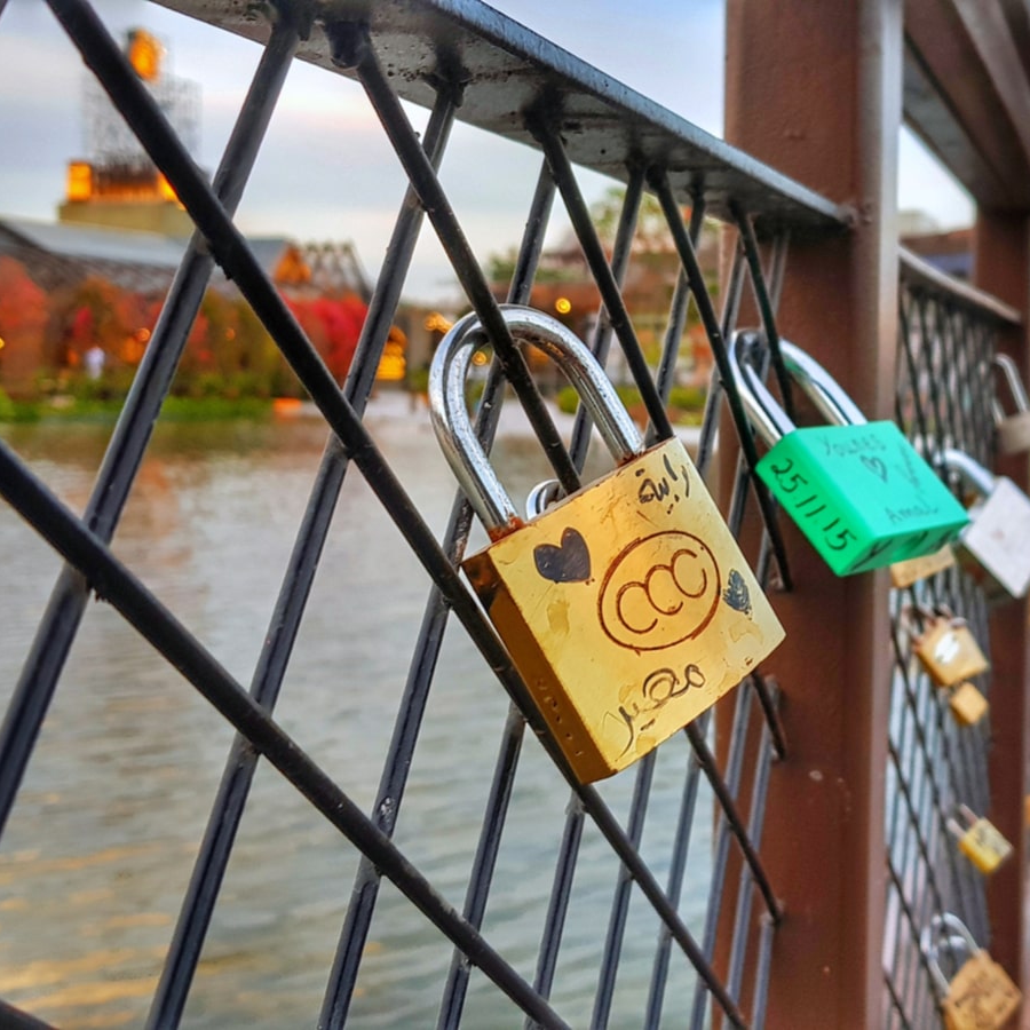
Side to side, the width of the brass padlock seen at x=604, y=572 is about 5 cm.
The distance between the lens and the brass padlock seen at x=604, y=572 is 41 cm.
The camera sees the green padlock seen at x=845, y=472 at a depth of 57 cm.
